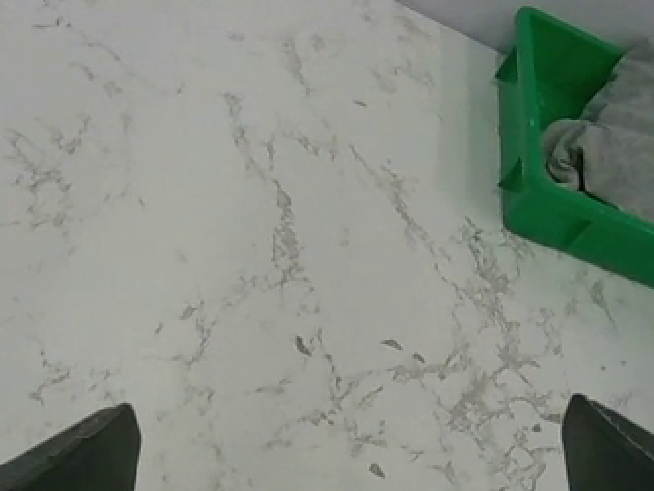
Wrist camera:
Operator: Not the pixel distance, the real one: how far is point <405, 391> from point <307, 14> (m)?
Robot: 0.364
Operator: What's the distance between point <539, 456> and point <112, 348> (m)?
Robot: 0.273
Operator: Guess how far point <539, 456> is from the lens. Give it in m.
Robot: 0.481
Operator: Which is nearest the camera out of point <633, 83> and point <405, 391>?
Robot: point <405, 391>
Operator: what depth is point <112, 348> at
Give it in m.
Robot: 0.420
Operator: Which one is farther, camera-wise: point <470, 385> or point <307, 14>?
Robot: point <307, 14>
Operator: Q: distance between point <470, 385> and point <633, 83> (m)?
Robot: 0.369
